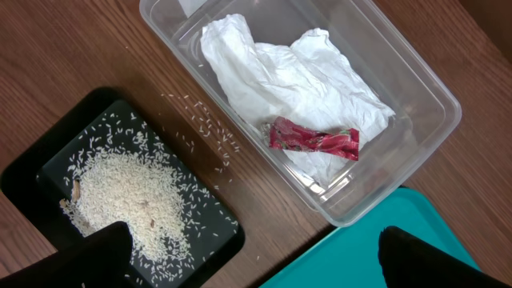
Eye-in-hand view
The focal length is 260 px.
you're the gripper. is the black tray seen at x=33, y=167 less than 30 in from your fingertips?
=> yes
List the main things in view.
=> clear plastic container, crumpled white tissue, red wrapper, black tray, spilled rice-like grains, teal tray
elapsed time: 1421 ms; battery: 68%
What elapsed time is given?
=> 1421 ms
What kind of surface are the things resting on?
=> They are on a brown wood-grain surface.
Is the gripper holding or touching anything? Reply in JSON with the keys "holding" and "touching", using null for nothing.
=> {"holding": null, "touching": null}
